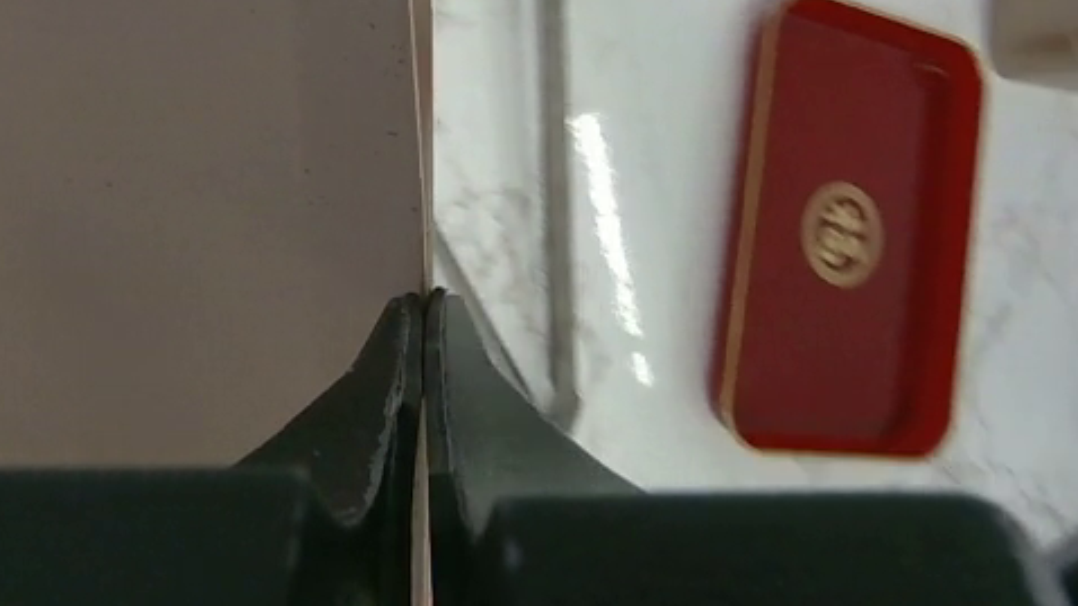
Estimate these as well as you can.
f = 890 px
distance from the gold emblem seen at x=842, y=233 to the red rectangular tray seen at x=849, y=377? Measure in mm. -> 80 mm
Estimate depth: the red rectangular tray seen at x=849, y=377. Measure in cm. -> 48.7 cm
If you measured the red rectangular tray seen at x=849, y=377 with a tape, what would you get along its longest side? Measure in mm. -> 239 mm
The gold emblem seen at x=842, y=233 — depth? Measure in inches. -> 19.1 in
